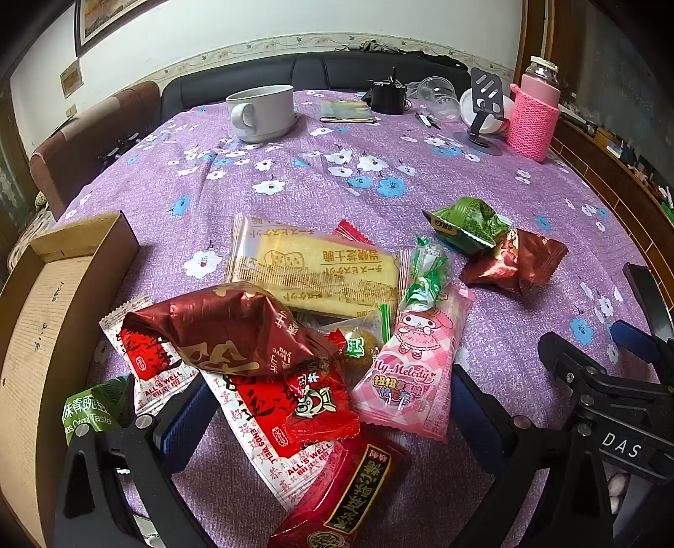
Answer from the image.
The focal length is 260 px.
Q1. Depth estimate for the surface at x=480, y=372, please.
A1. That's 11.1 cm.

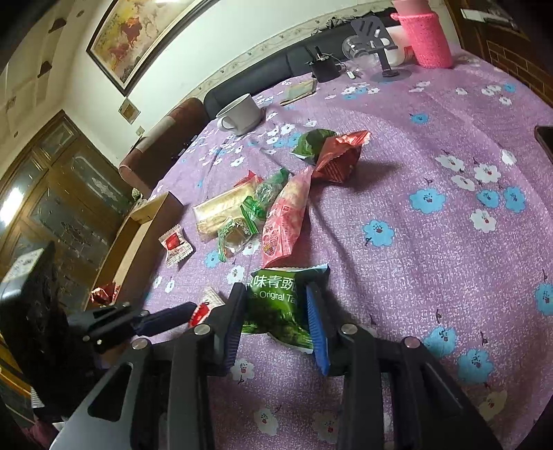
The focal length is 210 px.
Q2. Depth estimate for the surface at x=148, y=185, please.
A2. That's 126.5 cm.

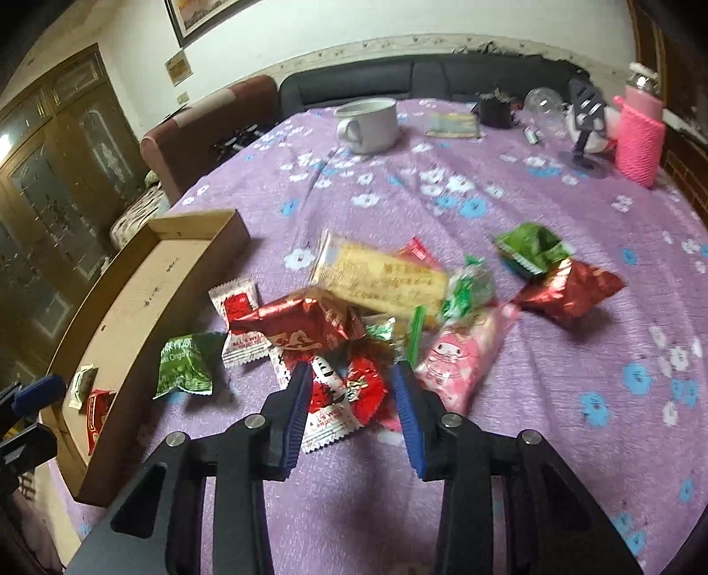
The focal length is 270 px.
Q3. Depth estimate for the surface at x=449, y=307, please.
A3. That's 12.9 cm.

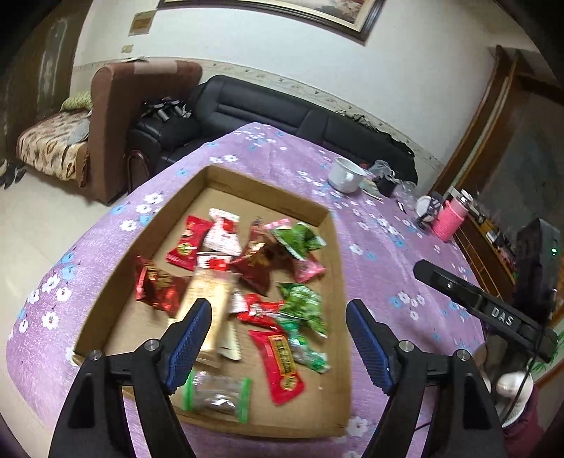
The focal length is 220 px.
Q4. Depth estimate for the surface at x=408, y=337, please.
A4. That's 24.8 cm.

